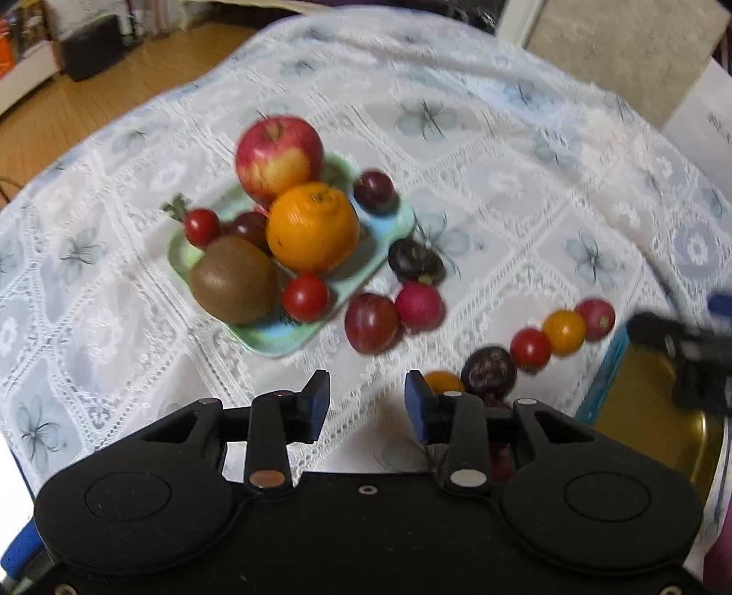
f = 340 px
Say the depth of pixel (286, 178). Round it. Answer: 23 cm
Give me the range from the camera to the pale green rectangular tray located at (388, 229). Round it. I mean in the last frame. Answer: 29 cm
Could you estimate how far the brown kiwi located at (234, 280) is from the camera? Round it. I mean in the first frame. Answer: 21 cm
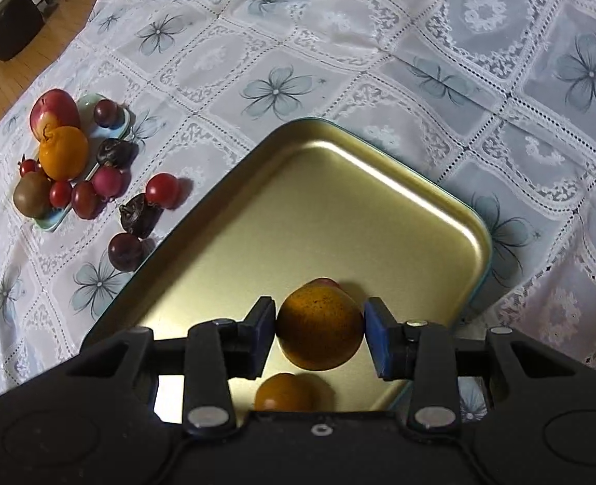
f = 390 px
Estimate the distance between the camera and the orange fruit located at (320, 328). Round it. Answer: 13 cm
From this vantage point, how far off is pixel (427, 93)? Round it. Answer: 34 cm
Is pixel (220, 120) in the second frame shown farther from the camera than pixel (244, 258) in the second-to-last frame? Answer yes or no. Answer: Yes
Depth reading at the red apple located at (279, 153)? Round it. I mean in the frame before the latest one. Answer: 23 cm
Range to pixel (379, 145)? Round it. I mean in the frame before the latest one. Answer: 33 cm
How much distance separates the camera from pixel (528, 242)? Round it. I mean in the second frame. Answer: 28 cm
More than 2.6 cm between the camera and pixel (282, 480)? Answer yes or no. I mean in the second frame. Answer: Yes
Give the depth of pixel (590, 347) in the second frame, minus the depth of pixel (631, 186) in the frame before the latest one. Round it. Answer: -9 cm
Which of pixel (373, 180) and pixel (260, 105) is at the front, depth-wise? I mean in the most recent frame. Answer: Pixel (373, 180)
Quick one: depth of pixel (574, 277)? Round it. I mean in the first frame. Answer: 28 cm
